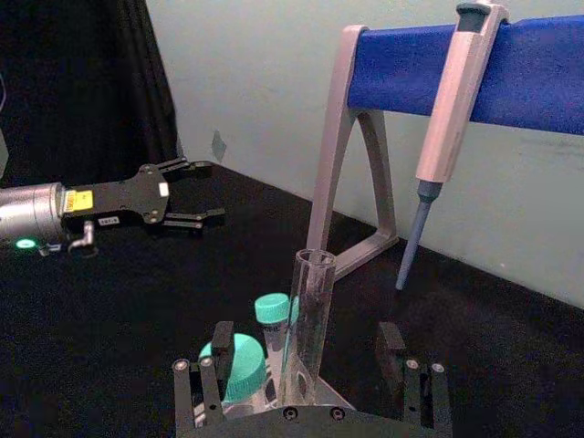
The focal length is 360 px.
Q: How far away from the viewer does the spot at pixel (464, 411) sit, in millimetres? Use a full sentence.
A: The camera is separated from the spot at pixel (464, 411) by 280 mm.
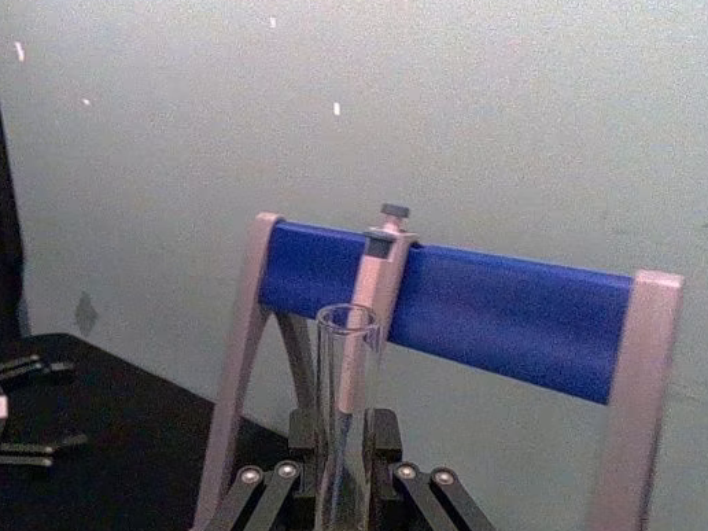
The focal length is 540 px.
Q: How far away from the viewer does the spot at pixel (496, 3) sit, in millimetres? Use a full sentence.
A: The camera is separated from the spot at pixel (496, 3) by 411 mm.
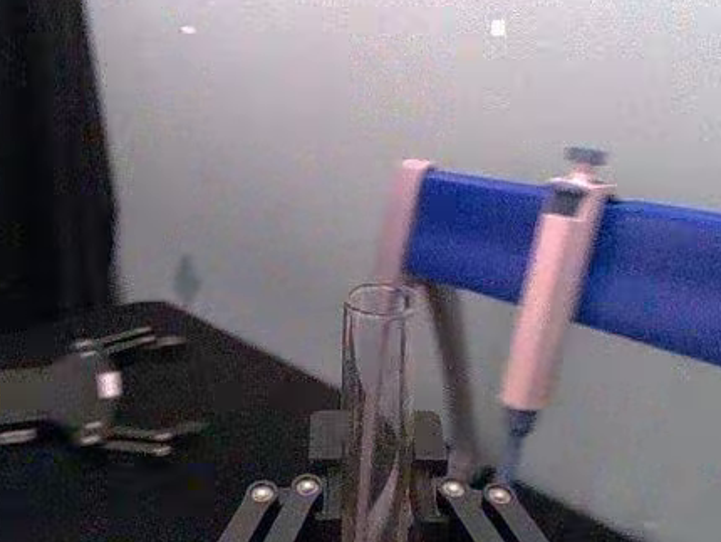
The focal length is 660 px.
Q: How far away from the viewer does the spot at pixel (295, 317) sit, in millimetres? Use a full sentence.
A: The camera is separated from the spot at pixel (295, 317) by 761 mm.
